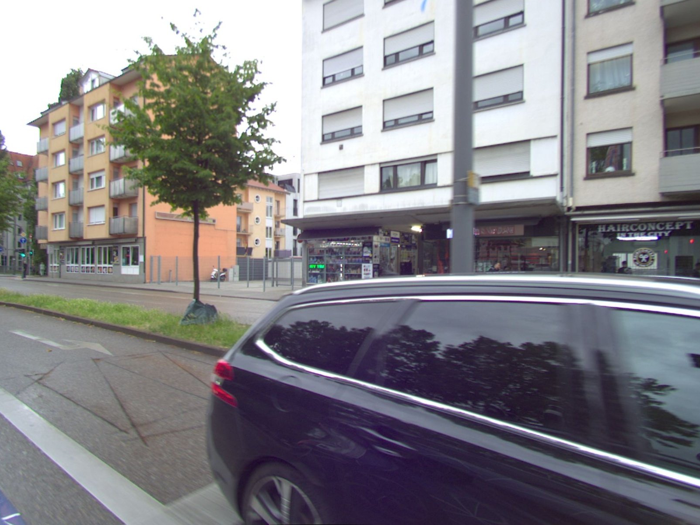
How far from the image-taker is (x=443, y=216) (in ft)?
61.1

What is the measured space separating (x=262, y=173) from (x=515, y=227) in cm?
1192

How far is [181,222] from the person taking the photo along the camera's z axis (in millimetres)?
35949

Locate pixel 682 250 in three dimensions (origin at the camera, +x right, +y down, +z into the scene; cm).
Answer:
(1570, -57, 2180)

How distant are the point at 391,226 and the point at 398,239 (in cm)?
159

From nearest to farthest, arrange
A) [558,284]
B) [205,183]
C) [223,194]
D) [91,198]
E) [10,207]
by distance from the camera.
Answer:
[558,284], [205,183], [223,194], [10,207], [91,198]

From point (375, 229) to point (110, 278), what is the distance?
26866 mm

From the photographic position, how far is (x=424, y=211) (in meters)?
18.0

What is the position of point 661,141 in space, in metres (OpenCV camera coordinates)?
(10.25, -3.90, 15.11)

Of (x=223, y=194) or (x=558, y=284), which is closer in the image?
(x=558, y=284)

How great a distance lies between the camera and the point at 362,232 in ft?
68.6

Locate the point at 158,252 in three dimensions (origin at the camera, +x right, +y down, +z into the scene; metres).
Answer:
(-15.43, -0.81, 34.16)

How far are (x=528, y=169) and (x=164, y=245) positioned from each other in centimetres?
2803

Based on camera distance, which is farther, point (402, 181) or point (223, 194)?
point (402, 181)

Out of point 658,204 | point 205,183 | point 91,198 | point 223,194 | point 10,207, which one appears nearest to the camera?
point 205,183

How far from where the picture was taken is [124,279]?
3486cm

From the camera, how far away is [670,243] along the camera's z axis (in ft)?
75.9

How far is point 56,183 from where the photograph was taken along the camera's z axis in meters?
40.6

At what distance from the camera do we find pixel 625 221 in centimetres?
1583

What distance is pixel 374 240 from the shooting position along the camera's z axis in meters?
21.8

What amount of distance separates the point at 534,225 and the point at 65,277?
4265 centimetres

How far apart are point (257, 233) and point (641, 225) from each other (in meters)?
46.1
